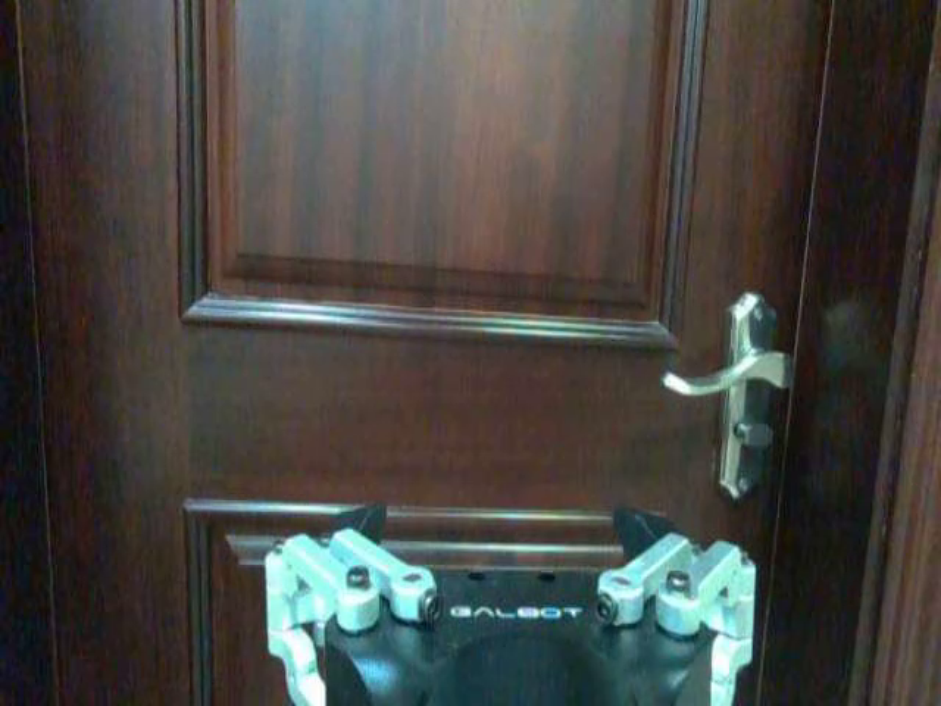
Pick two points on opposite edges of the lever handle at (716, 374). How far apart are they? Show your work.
Real size ≈ 11.2 cm
Edge pixels: (662, 380), (791, 367)
Size in pixels = √((791 - 662)² + (380 - 367)²) = 130 px
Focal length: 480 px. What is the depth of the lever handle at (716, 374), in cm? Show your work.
Distance = focal length · real size / size in pixels = 480 · 11.2 / 130 = 41.4 cm
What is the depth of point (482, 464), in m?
0.421
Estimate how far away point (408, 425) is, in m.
0.408
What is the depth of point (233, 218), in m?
0.372
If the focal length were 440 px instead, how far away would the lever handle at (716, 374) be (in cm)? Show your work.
Distance = focal length · real size / size in pixels = 440 · 11.2 / 130 = 37.9 cm
